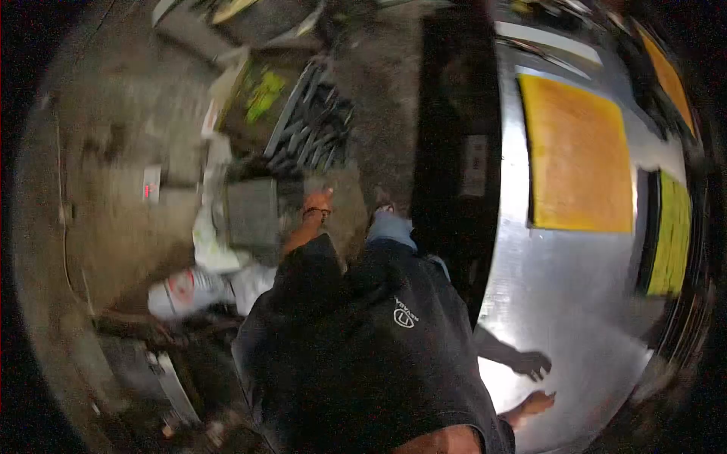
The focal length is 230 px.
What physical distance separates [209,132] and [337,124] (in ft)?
3.753

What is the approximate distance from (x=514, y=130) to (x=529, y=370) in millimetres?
704

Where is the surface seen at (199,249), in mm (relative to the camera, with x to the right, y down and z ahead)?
(-1303, 182, 1441)

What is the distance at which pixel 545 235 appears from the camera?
0.468 m

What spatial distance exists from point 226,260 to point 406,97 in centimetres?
165.9

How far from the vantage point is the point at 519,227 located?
0.492 metres

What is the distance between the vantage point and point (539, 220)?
17.94 inches

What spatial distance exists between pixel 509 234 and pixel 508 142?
23.8cm

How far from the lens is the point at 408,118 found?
3.875ft

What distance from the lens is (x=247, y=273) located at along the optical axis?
5.017 ft

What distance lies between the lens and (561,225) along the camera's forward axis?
0.438 meters

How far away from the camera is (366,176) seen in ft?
4.437

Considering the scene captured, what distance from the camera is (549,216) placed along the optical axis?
442mm

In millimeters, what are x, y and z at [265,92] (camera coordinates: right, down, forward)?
(-475, -614, 869)

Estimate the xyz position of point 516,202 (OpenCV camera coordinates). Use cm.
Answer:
(36.8, -5.9, 49.5)

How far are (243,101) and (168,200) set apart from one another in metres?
1.210

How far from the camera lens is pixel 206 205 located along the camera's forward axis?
1500mm
